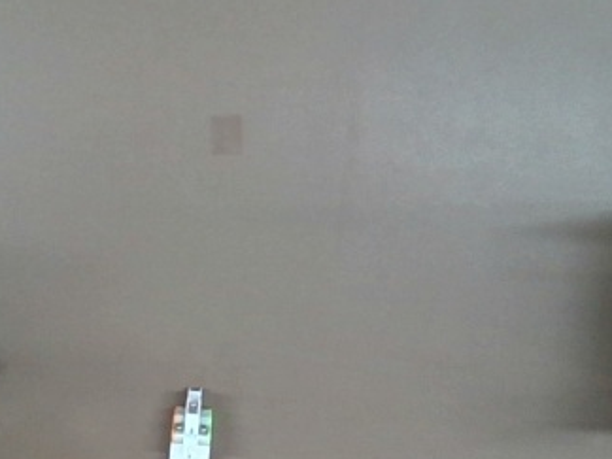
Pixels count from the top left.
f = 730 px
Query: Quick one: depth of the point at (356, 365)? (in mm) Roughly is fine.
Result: The range from the camera to the point at (356, 365) is 585mm.
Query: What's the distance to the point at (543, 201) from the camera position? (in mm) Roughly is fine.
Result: The estimated depth of the point at (543, 201) from the camera is 594mm.
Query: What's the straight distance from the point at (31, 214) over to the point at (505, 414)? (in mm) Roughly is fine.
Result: The point at (31, 214) and the point at (505, 414) are 407mm apart.
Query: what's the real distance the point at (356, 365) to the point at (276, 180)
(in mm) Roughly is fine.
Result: The vector from the point at (356, 365) to the point at (276, 180) has a length of 159mm.
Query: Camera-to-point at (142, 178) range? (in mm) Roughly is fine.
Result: Measured from the camera, the point at (142, 178) is 553mm away.
